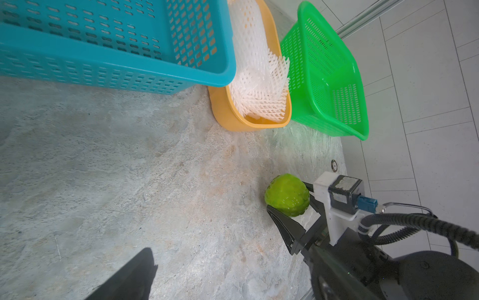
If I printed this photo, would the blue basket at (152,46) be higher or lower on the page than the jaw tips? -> Higher.
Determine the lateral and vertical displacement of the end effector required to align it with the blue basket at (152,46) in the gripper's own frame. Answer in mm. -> Left: 116 millimeters and up: 113 millimeters.
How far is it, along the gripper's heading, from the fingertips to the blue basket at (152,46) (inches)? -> 8.7 inches.
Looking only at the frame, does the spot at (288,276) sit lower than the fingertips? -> Yes.
